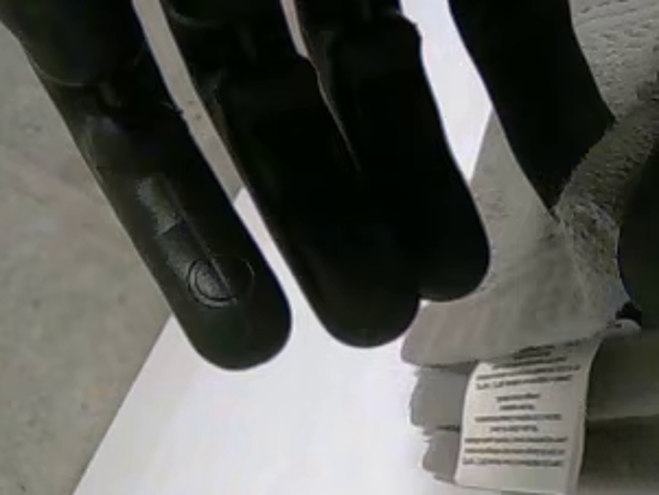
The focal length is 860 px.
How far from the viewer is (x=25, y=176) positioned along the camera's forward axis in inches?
26.40

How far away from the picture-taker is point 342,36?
0.465 feet

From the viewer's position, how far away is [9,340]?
2.155ft

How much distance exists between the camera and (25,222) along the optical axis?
668mm

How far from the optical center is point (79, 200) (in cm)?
68.5

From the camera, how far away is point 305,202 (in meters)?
0.129

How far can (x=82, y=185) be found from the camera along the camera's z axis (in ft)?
2.252
